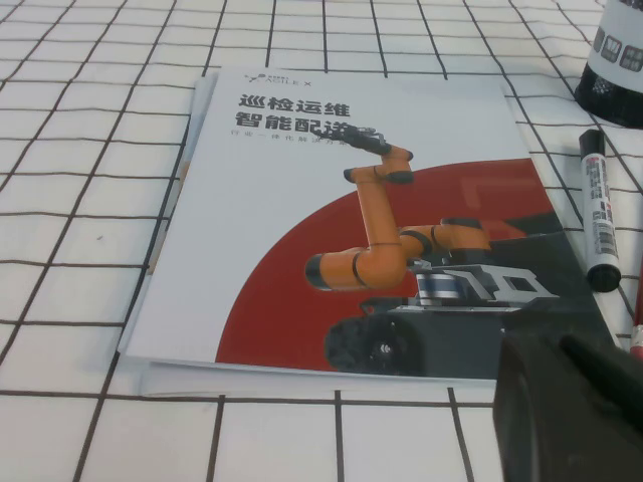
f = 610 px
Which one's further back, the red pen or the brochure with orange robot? the brochure with orange robot
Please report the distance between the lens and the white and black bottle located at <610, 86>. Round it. approximately 0.43m
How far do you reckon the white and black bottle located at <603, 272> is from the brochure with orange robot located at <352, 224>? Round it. approximately 0.13m
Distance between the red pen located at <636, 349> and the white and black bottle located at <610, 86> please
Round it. approximately 0.23m
